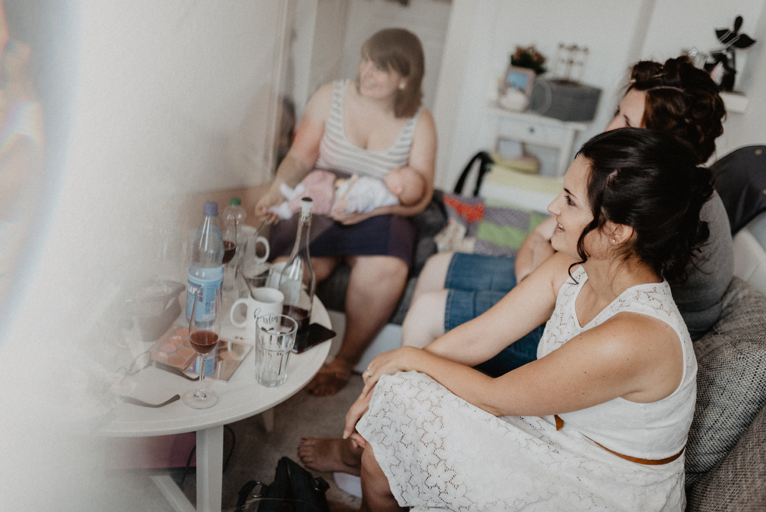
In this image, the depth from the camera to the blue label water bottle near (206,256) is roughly 1.433 m.
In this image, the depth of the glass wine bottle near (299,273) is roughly 1.592 m.
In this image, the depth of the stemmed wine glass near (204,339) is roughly 1.272 m.
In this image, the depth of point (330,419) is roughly 1.903 m.
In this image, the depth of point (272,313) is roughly 1.456 m.
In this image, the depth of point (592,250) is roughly 1.270 m.
